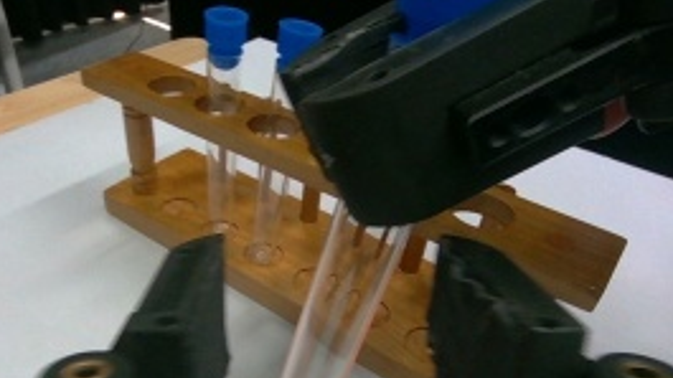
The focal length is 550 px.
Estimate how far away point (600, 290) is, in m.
0.16
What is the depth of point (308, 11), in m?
1.16
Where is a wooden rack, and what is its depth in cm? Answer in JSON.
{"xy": [565, 252], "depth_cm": 17.5}
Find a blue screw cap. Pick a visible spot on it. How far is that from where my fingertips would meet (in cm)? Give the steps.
Where the fingertips would meet: pixel (326, 298), depth ≈ 11.4 cm
Blue screw cap: pixel (224, 19), depth ≈ 21.2 cm
Ahead = object depth - fingertip depth = 21.2 - 11.4 = 9.8 cm
Right of the fingertips ≈ -3.1 cm
Down from the fingertips ≈ -10.2 cm
Total distance = √(ahead² + right² + down²) = √(9.8² + (-3.1)² + (-10.2)²) = 14.5 cm
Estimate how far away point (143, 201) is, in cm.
30.4
